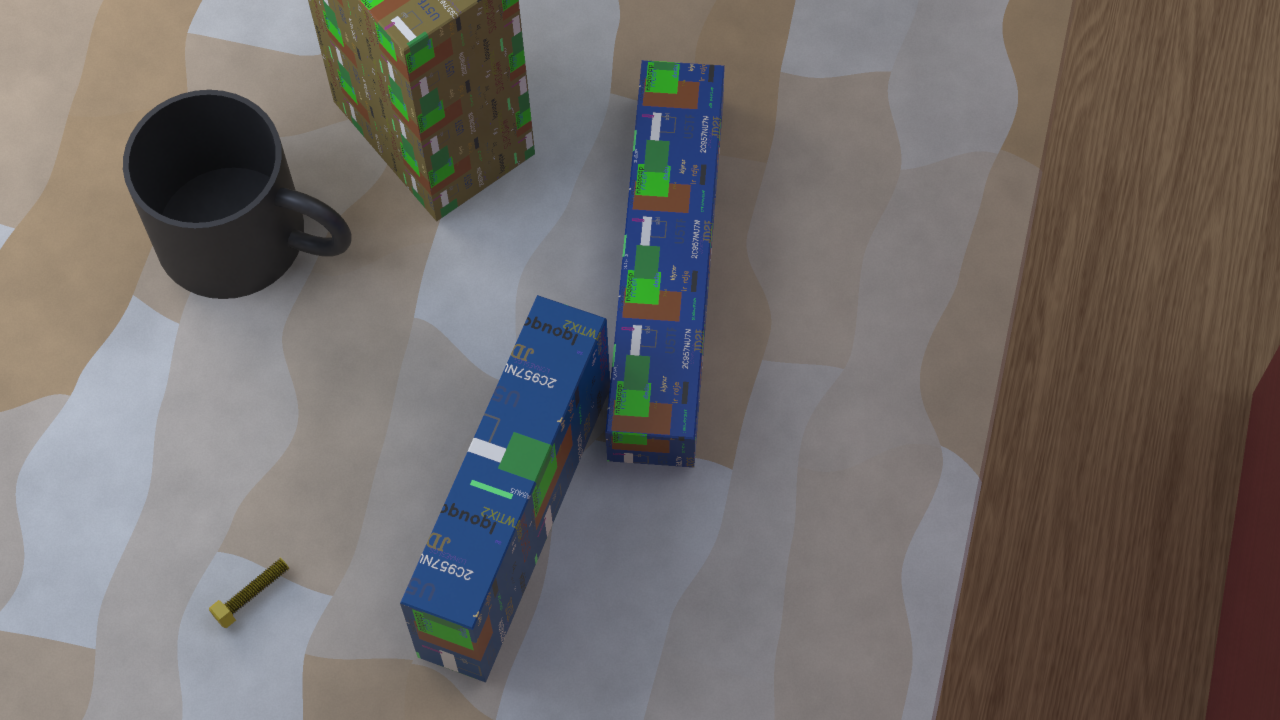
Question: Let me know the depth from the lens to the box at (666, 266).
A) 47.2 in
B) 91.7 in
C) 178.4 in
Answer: A)

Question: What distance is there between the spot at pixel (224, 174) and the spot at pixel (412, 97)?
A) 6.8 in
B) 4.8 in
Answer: A)

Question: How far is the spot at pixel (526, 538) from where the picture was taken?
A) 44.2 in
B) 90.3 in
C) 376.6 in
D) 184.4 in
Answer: A)

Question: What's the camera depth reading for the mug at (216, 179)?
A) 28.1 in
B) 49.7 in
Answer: B)

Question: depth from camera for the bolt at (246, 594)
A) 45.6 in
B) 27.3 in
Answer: A)

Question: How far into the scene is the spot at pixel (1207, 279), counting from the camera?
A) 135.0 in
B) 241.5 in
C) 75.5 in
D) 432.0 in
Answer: C)

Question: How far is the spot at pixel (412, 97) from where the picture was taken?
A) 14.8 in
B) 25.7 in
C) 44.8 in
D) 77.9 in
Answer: C)

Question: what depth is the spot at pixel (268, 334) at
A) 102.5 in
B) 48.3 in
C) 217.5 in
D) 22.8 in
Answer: B)

